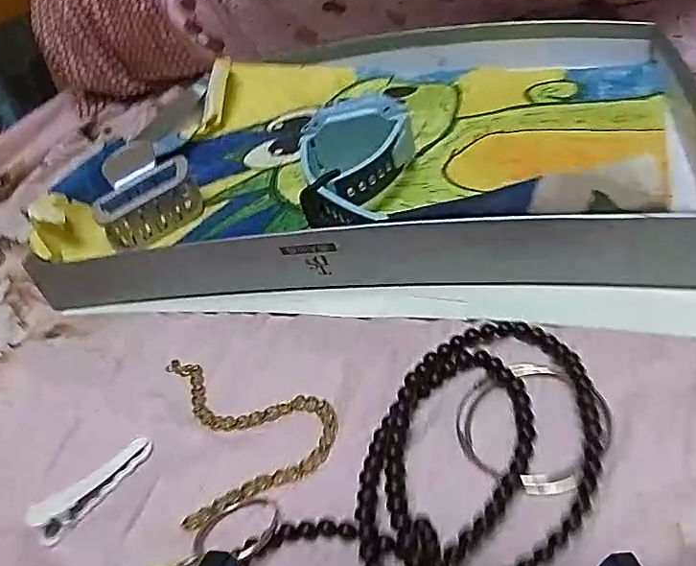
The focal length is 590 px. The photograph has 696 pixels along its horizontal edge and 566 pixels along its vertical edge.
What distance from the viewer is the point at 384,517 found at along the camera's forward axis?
0.513ft

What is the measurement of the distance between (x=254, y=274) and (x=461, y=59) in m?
0.252

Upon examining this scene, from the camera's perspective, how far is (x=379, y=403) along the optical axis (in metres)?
0.193

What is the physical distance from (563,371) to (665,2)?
0.349 m

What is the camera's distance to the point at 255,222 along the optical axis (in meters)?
0.312

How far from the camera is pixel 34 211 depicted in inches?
12.60

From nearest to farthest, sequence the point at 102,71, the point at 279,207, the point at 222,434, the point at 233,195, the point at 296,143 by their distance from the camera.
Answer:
the point at 222,434 → the point at 279,207 → the point at 233,195 → the point at 296,143 → the point at 102,71

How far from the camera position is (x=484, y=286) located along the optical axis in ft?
0.739

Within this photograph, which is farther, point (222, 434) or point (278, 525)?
point (222, 434)

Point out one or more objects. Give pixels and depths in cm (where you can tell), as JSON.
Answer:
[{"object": "grey tray", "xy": [392, 269], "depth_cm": 23.1}, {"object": "black bead necklace", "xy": [478, 470]}]

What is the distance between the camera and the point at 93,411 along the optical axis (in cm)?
23.0

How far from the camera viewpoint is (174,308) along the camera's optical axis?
0.900 feet

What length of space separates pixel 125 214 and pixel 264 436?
18.2 cm

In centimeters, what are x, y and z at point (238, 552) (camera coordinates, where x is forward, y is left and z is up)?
(16.0, 3.4, -7.8)

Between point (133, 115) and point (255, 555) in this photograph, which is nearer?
point (255, 555)

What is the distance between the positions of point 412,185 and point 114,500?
202 mm

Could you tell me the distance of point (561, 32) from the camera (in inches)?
14.62

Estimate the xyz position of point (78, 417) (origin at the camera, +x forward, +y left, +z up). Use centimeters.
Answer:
(22.9, 11.7, -5.2)
